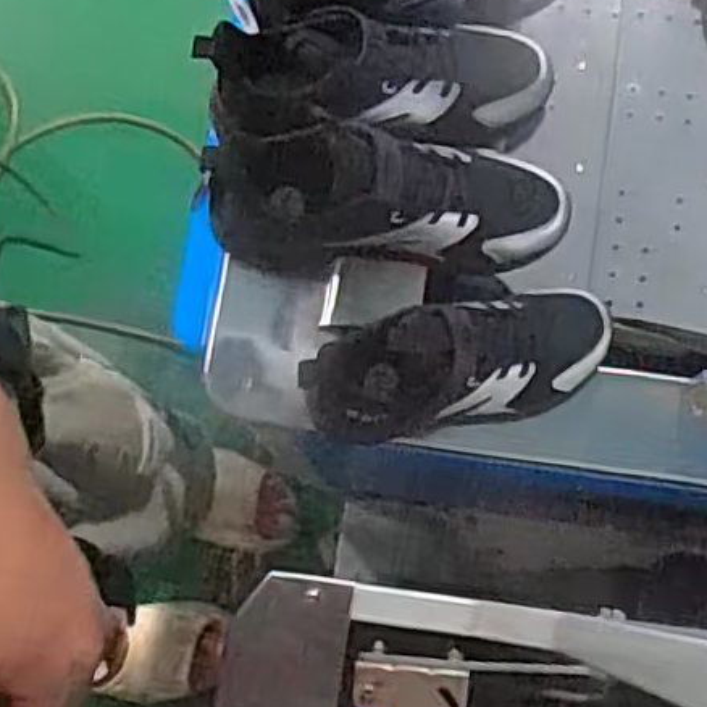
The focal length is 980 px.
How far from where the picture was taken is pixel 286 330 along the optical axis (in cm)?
82.7

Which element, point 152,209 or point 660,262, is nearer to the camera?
point 660,262

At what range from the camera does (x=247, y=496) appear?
137.9 centimetres

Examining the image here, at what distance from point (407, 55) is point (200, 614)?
89.1 centimetres

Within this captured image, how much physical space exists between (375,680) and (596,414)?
1.122 ft

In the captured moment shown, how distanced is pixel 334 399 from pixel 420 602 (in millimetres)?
152

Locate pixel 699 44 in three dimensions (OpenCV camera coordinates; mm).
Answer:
(323, -289, 896)

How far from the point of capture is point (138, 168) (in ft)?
5.210

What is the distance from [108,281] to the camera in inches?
64.03

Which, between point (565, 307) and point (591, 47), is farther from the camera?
point (591, 47)

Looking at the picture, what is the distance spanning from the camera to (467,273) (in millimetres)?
784

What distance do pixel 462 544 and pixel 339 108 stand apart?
73.1cm

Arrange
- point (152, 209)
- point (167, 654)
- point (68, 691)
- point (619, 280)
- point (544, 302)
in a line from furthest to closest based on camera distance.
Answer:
1. point (152, 209)
2. point (167, 654)
3. point (619, 280)
4. point (544, 302)
5. point (68, 691)

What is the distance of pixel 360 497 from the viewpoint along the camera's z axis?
1322mm

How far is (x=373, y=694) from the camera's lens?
496 mm

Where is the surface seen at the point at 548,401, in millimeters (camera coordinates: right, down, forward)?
(147, 36, 729)

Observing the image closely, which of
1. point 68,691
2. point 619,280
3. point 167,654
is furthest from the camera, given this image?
point 167,654

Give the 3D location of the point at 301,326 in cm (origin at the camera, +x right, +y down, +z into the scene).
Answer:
(-4.3, -2.2, 82.0)

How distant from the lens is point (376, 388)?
684 mm

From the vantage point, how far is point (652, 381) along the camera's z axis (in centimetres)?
76.1

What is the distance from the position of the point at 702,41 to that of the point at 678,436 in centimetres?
39.3

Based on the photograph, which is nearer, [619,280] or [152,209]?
[619,280]

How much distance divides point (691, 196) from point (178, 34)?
1.591m
